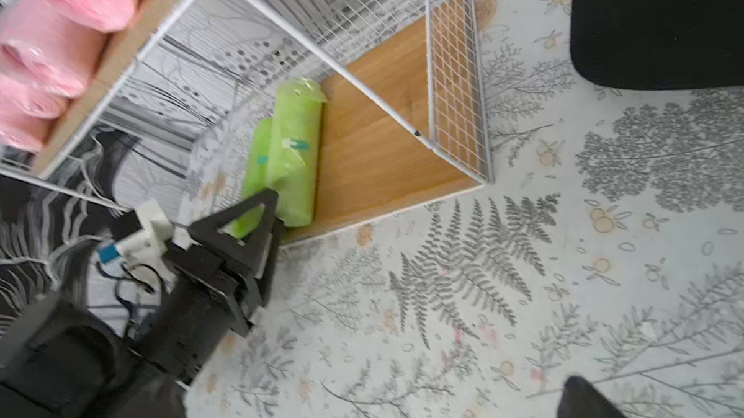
[request] Which way along the image's horizontal axis does the pale pink roll at (41, 48) need to go to meet the green roll at (298, 95)? Reply with left or right.
[reply] Right.
[request] Is the pale pink roll at (41, 48) farther from or closer to the camera than the green roll at (298, 95)? State which.
[reply] Closer.
